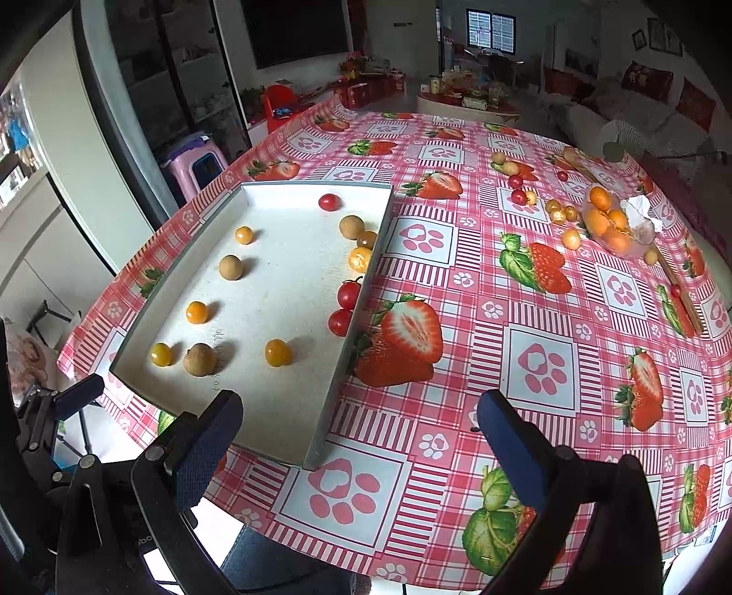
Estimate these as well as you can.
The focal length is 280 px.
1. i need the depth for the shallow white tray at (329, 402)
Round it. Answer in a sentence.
From the lens, the shallow white tray at (329, 402) is about 17 centimeters away.
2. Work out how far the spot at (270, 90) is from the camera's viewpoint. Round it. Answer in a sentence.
Measured from the camera, the spot at (270, 90) is 155 centimeters away.
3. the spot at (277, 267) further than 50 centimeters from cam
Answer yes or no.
No.
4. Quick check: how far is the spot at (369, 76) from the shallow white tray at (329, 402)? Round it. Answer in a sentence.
The 3D distance between the spot at (369, 76) and the shallow white tray at (329, 402) comes to 385 centimeters.
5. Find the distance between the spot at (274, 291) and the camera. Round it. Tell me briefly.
The spot at (274, 291) sits 25 centimeters from the camera.
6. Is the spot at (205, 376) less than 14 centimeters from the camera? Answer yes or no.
No.
